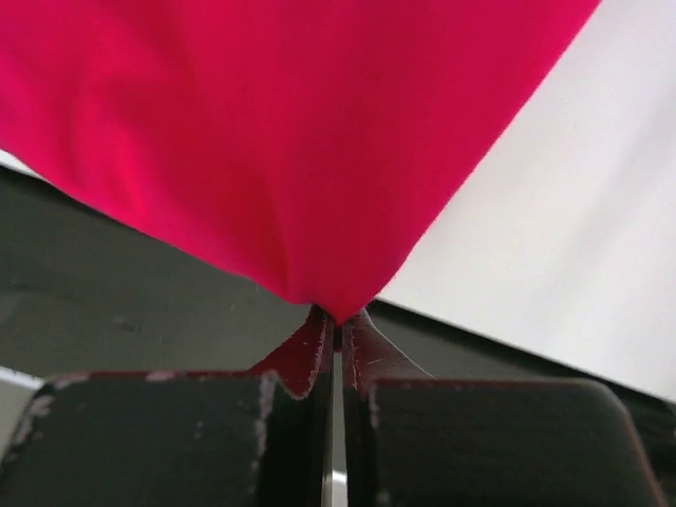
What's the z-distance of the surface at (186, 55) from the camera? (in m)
0.150 metres.
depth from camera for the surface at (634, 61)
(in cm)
17.7 centimetres.
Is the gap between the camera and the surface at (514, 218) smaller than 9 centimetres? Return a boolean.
False
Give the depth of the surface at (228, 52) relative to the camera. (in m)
0.149 metres.
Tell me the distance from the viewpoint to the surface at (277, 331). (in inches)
9.3 inches.
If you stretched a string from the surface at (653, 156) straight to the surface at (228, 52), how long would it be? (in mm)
195 millimetres.
